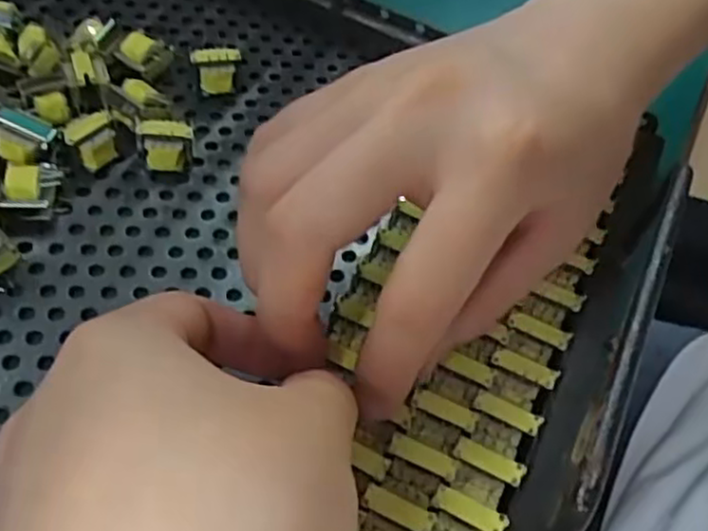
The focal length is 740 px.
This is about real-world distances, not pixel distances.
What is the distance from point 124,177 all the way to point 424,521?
16.2 cm

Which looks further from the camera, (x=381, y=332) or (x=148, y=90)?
(x=148, y=90)

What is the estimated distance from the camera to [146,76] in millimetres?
292

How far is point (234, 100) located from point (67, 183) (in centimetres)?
7.6

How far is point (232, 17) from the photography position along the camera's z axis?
0.34 meters

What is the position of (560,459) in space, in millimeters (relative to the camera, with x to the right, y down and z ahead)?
(62, 58, 220)

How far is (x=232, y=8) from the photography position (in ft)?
1.11

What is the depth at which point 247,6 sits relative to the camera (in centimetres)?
33.9

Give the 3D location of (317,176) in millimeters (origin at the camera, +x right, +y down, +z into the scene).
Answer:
(-9, -21, 177)

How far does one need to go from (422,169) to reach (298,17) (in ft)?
0.61

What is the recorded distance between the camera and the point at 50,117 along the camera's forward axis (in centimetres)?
26.7

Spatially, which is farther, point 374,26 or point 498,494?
point 374,26

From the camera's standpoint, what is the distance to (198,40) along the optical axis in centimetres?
32.2

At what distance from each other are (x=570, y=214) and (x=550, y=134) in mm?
32

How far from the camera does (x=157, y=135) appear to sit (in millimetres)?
263

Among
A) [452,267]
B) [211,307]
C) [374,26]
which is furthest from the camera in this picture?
[374,26]

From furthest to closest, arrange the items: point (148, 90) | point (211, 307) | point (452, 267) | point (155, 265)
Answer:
point (148, 90), point (155, 265), point (211, 307), point (452, 267)

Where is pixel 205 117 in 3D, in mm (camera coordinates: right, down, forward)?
(-59, -59, 294)

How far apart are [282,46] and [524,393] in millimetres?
191

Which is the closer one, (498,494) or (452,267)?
(452,267)

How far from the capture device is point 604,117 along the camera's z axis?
19.5cm

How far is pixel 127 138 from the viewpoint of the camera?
0.904 feet

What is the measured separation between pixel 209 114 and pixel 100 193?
0.06 meters
